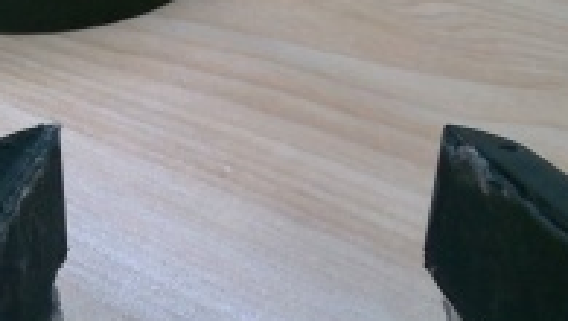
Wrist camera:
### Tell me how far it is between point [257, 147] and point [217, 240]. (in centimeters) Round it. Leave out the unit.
3

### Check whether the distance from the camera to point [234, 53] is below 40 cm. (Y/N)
Y

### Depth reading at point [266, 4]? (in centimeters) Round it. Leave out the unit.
21

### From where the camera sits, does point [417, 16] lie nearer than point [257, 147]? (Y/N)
N

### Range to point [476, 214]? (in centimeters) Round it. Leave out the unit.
9

